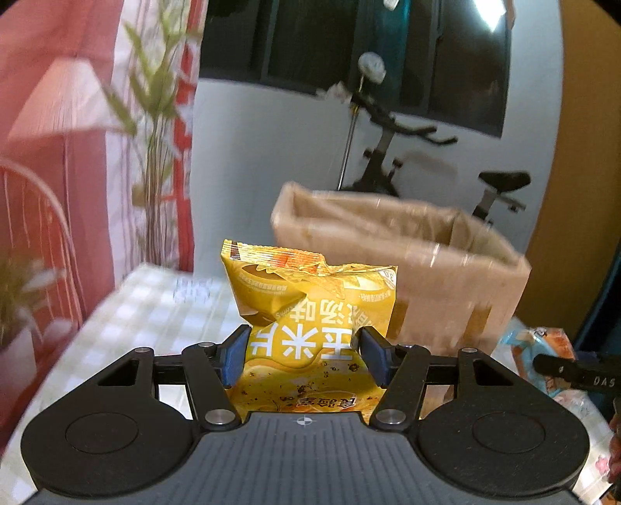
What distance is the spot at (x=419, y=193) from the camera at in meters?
1.493
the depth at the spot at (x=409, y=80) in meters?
1.494
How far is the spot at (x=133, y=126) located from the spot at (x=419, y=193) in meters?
1.423
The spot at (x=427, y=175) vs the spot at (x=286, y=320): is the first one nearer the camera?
No.
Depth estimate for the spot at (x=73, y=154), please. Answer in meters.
0.329
